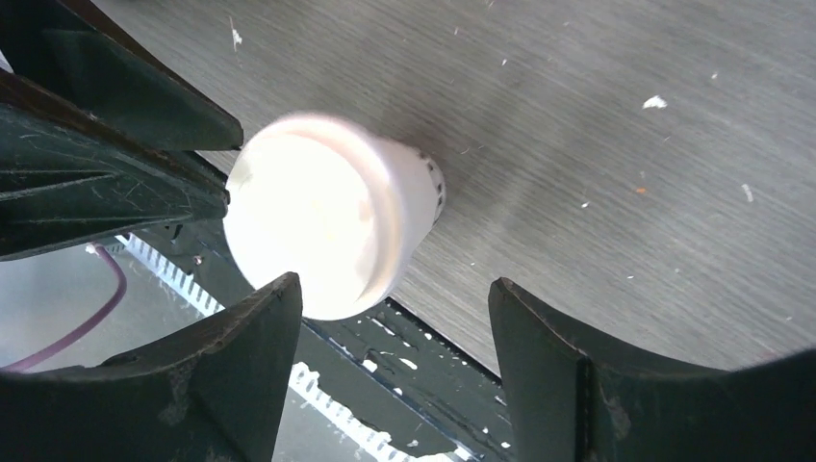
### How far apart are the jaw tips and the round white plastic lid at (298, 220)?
48 millimetres

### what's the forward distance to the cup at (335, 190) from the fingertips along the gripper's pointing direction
33 millimetres

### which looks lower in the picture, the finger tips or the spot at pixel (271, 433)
the spot at pixel (271, 433)

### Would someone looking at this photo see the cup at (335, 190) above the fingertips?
yes

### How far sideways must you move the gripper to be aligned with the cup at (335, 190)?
left by 23 millimetres

